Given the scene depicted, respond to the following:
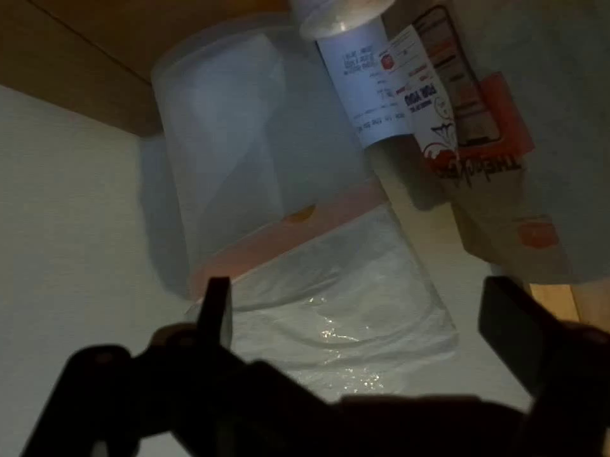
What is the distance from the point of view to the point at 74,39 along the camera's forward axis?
12.02 inches

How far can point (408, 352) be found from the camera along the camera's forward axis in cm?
39.0

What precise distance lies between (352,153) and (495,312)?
0.265 meters

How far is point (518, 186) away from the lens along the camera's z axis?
375mm

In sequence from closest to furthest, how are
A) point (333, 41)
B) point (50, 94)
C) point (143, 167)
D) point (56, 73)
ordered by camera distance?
point (56, 73)
point (50, 94)
point (333, 41)
point (143, 167)

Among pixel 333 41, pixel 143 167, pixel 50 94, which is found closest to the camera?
pixel 50 94

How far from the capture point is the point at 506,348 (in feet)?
0.492

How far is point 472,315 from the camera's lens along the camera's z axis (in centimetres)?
64.3

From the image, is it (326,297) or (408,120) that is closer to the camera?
(326,297)

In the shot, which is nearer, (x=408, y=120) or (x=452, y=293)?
(x=408, y=120)

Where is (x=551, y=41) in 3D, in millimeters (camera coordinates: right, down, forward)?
(177, -135, 352)

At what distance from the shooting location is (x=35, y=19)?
267 mm

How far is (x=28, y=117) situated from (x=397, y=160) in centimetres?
49.9

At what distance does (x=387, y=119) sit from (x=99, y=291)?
1.527 feet

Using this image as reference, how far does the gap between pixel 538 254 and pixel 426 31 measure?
197 millimetres

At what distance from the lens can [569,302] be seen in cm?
60.5

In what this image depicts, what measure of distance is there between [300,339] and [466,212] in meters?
0.213

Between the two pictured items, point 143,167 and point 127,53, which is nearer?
point 127,53

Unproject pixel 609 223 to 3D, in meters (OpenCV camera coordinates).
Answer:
(0.223, -0.003, 0.361)

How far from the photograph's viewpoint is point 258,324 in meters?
0.360

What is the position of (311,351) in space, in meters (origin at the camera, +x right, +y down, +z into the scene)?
(0.005, 0.097, 0.367)

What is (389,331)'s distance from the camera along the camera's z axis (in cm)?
38.2

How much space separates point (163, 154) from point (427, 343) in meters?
0.421
